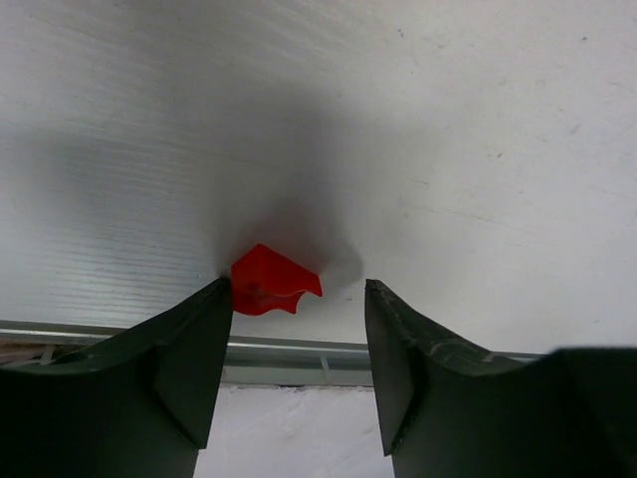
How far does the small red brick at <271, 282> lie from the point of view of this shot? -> 135mm.
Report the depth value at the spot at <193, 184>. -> 115mm.
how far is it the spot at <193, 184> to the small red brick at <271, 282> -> 42mm.
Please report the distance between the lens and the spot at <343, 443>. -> 322mm.
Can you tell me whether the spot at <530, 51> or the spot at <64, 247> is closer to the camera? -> The spot at <530, 51>.
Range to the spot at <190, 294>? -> 153mm.
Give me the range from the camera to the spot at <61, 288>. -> 138mm.
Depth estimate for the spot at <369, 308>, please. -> 136mm.
